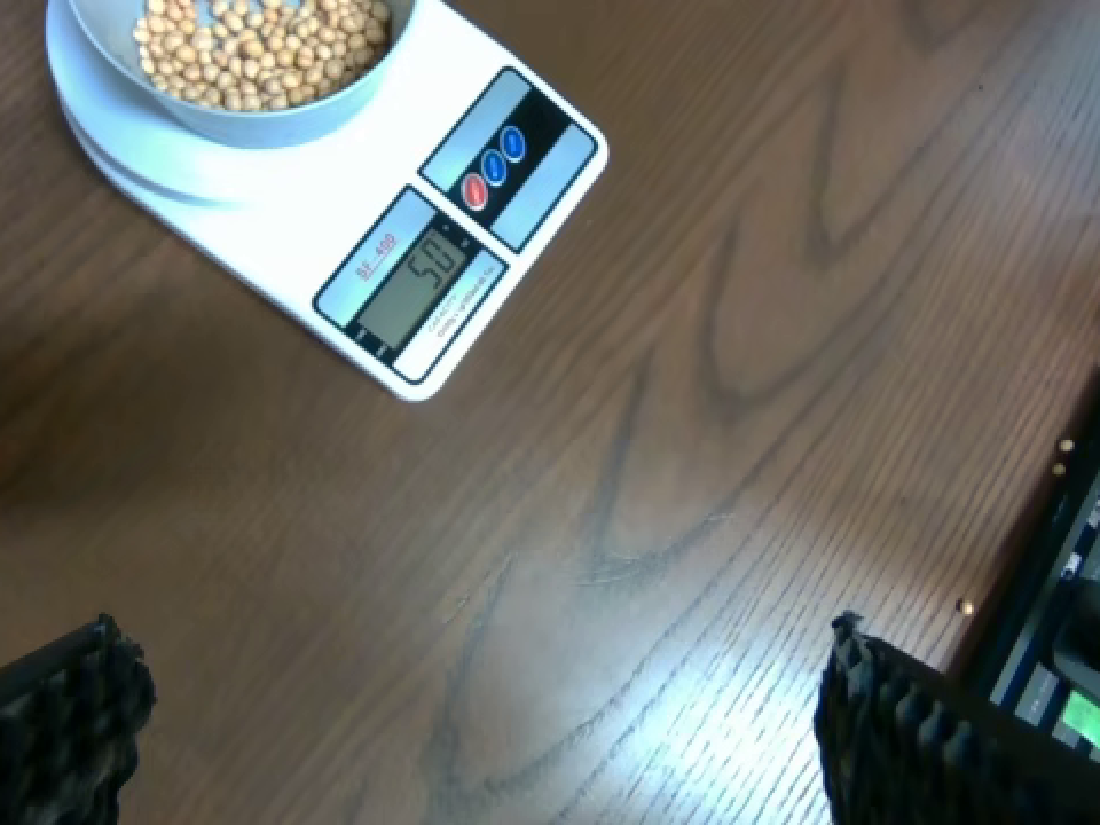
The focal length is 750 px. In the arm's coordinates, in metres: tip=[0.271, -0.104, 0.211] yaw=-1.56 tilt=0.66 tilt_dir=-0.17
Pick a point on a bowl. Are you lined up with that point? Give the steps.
Bowl: at (250, 129)
Where the gripper would land, going straight down: (413, 593)
Gap right in the image ≈ -0.063 m
Gap up in the image ≈ 0.161 m
Image right, in the arm's axes = (cos(yaw), sin(yaw)) = (cos(-1.56), sin(-1.56)) = (0.011, -1.000)
Image up, in the arm's axes = (-sin(yaw), cos(yaw)) = (1.000, 0.011)
Move = gap right · image right + gap up · image up = -0.063 · (0.011, -1.000) + 0.161 · (1.000, 0.011) = (0.160, 0.065) m
Target = tip + move = (0.271, -0.104) + (0.160, 0.065) = (0.431, -0.039) m
Distance to move = √(0.160² + 0.065²) = 0.173 m
Lined up (within 0.02 m)? 0.173 ≥ 0.02, so no
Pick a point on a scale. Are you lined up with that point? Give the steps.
Scale: at (383, 225)
Where the gripper would land, going straight down: (413, 593)
Gap right in the image ≈ -0.016 m
Gap up in the image ≈ 0.149 m
Image right, in the arm's axes = (cos(yaw), sin(yaw)) = (cos(-1.56), sin(-1.56)) = (0.011, -1.000)
Image up, in the arm's axes = (-sin(yaw), cos(yaw)) = (1.000, 0.011)
Move = gap right · image right + gap up · image up = -0.016 · (0.011, -1.000) + 0.149 · (1.000, 0.011) = (0.149, 0.018) m
Target = tip + move = (0.271, -0.104) + (0.149, 0.018) = (0.420, -0.086) m
Distance to move = √(0.149² + 0.018²) = 0.150 m
Lined up (within 0.02 m)? 0.150 ≥ 0.02, so no
